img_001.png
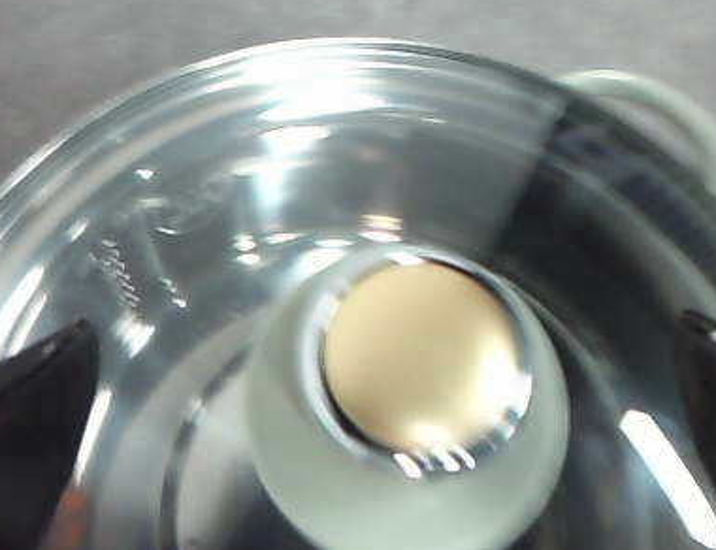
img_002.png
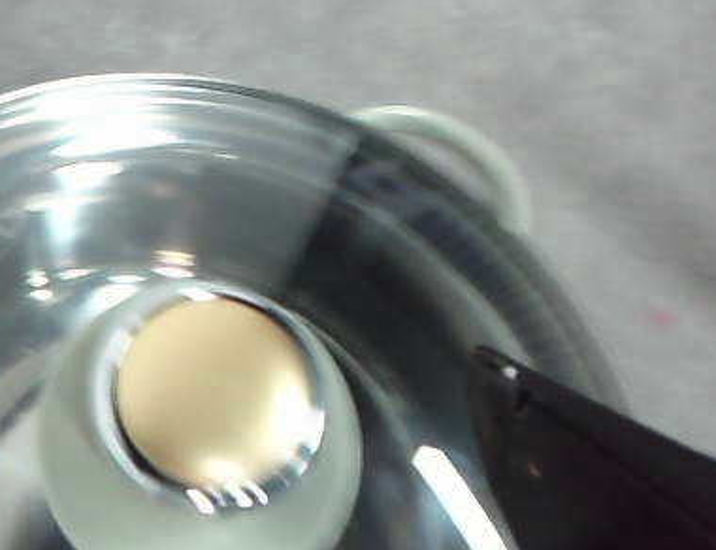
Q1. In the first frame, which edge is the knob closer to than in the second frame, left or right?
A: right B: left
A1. A

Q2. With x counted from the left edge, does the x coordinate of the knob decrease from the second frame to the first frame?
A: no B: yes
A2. A

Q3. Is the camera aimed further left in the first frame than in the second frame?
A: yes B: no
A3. A

